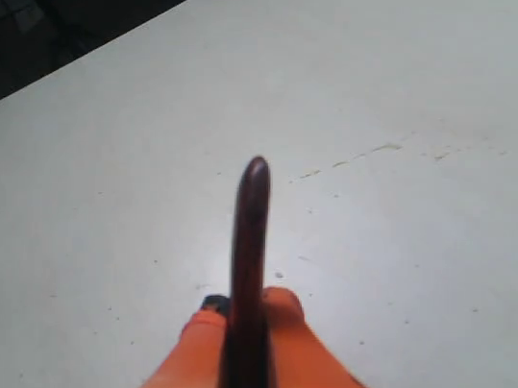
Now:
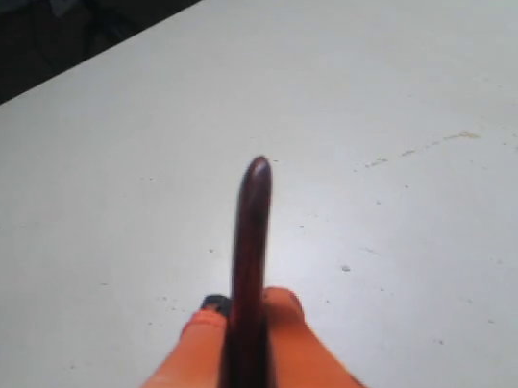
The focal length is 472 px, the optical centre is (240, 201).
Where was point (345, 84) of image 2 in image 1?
[286, 100]
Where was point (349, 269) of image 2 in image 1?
[282, 276]
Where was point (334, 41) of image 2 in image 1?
[279, 59]
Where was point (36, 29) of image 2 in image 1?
[2, 44]
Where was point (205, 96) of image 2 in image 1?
[157, 113]
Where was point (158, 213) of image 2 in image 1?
[109, 227]
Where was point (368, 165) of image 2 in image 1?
[303, 176]
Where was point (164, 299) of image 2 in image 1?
[113, 309]
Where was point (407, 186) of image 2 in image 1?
[336, 195]
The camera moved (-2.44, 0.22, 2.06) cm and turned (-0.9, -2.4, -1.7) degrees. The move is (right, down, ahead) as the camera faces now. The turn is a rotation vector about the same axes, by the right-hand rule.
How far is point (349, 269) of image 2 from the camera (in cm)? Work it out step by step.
In image 1: (282, 276)
Lens distortion: small
With the camera's turn undone = (282, 276) rotated by (0.9, 2.4, 1.7) degrees = (300, 270)
Disparity in x = 300 - 349 = -49 px
Pixels from centre = 300 - 240 = 60 px
Depth = (focal length * move right - pixels from centre * move ahead) / disparity = (472 * (-2.44) - 60 * 2.06) / (-49) = (-1151.68 - 123.6) / (-49) = -1275.28 / (-49) = 26.0 cm
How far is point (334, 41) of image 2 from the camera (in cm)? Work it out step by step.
In image 1: (279, 59)
Lens distortion: small
With the camera's turn undone = (279, 59) rotated by (0.9, 2.4, 1.7) degrees = (304, 52)
Disparity in x = 304 - 334 = -30 px
Pixels from centre = 304 - 240 = 64 px
Depth = (focal length * move right - pixels from centre * move ahead) / disparity = (472 * (-2.44) - 64 * 2.06) / (-30) = (-1151.68 - 131.84) / (-30) = -1283.52 / (-30) = 42.8 cm
